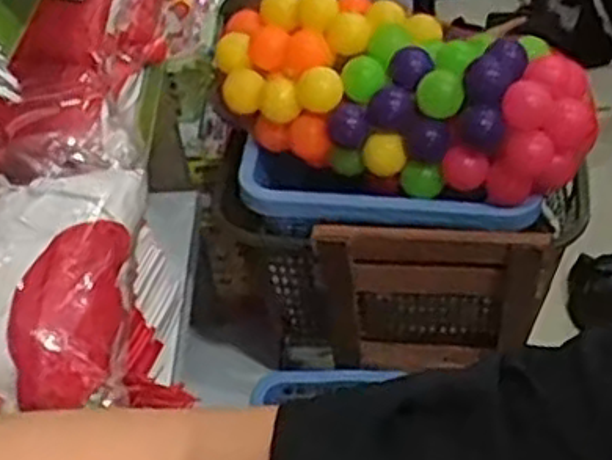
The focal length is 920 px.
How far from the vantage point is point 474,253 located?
120.4 centimetres

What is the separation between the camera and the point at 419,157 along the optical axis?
1183 mm

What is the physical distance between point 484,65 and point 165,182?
2.068ft

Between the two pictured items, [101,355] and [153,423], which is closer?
[153,423]

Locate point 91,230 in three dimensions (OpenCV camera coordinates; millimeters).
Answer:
(-201, 0, 866)

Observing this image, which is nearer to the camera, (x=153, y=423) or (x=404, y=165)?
(x=153, y=423)

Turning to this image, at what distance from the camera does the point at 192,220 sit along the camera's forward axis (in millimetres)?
1588

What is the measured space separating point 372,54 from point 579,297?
2.505 ft

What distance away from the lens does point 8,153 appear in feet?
3.12

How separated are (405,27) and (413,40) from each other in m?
0.02

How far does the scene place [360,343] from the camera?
1448 mm

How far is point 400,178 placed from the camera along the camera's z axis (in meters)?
1.20

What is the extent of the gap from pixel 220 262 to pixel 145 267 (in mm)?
411

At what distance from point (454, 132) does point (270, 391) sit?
53.7cm

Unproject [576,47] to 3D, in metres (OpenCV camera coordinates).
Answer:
(0.648, -0.436, 2.172)

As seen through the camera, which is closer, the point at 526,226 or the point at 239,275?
the point at 526,226

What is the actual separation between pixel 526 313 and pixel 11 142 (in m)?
0.77

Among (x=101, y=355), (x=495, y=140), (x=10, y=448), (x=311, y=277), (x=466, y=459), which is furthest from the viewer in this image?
(x=311, y=277)

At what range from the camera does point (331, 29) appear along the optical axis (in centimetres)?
124.2

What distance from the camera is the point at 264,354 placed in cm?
174.1

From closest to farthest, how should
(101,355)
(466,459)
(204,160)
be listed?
1. (466,459)
2. (101,355)
3. (204,160)

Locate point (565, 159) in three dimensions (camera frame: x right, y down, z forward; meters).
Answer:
(0.325, -0.088, 1.138)

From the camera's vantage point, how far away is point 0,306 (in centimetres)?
79.8
